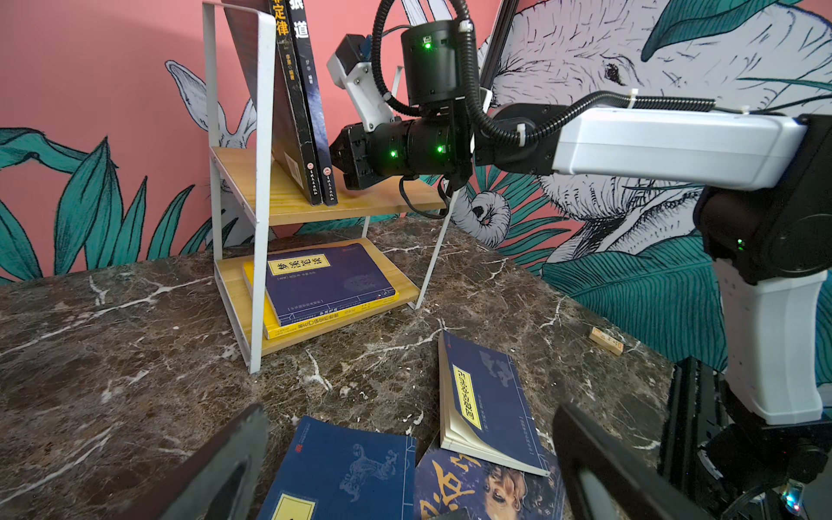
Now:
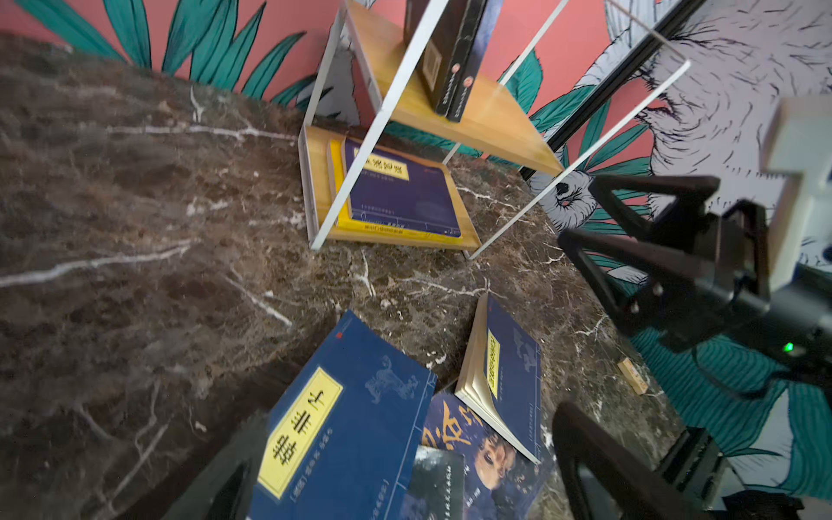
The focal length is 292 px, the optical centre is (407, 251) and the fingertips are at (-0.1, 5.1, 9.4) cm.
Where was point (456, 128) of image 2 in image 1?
[340, 208]
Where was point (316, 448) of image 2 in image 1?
out of view
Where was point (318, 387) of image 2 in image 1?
[286, 516]
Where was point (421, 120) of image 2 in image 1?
[306, 214]
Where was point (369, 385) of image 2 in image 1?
[345, 485]
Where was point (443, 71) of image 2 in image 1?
[303, 171]
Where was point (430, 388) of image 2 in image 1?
[411, 454]
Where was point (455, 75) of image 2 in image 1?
[313, 170]
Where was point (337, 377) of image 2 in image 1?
[305, 494]
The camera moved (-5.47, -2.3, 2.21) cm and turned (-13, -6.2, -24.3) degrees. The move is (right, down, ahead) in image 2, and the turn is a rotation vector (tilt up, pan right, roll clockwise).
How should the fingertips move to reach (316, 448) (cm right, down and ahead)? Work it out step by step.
Match in image 1: out of view, so can't triangulate
Depth ~ 23.8 cm
Right of the camera ~ -7.4 cm
Down from the camera ~ 15.1 cm
Offset = (right, down, depth) - fingertips = (-7.4, 15.1, 23.8) - (-0.1, 5.1, 9.4) = (-7.3, 10.0, 14.4) cm
Between the fingers? no
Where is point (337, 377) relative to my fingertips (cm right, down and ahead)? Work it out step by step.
Match in image 1: (305, 494)
Lens distortion: small, but non-square pixels can throw off triangulation
Depth ~ 28.5 cm
Right of the camera ~ -6.8 cm
Down from the camera ~ 11.5 cm
Offset = (right, down, depth) - fingertips = (-6.8, 11.5, 28.5) - (-0.1, 5.1, 9.4) = (-6.7, 6.4, 19.1) cm
Between the fingers? no
